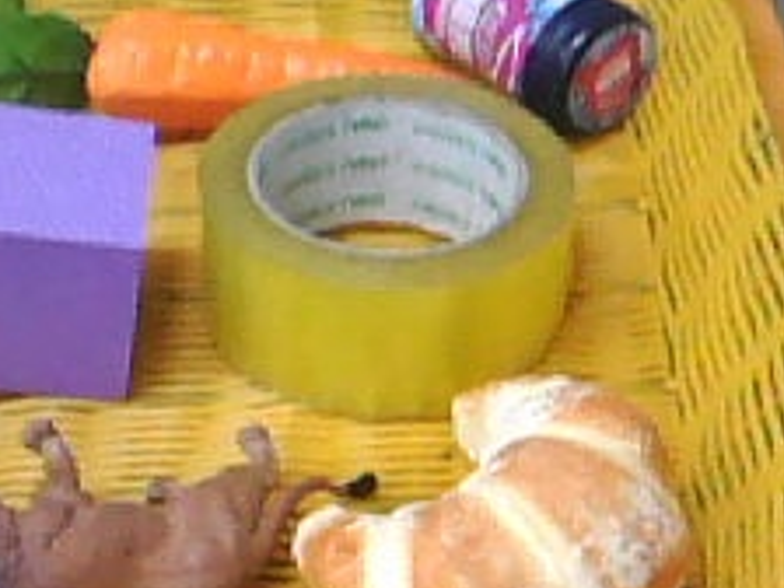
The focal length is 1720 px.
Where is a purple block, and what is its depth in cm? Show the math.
Pixel: (33, 197)
Edge pixels: (19, 389), (43, 111)
Size in the image = sqrt((43 - 19)^2 + (389 - 111)^2) = 279 px
True size: about 7.9 cm
Depth = focal length * true size / size in the image = 1720 * 7.9 / 279 = 48.7 cm
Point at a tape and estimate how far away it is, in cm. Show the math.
Pixel: (362, 327)
Edge pixels: (204, 248), (572, 248)
Size in the image = 572 - 204 = 368 px
True size: about 10.2 cm
Depth = focal length * true size / size in the image = 1720 * 10.2 / 368 = 47.7 cm
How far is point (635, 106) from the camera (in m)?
0.589
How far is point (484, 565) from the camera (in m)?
0.387
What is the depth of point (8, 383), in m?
0.485
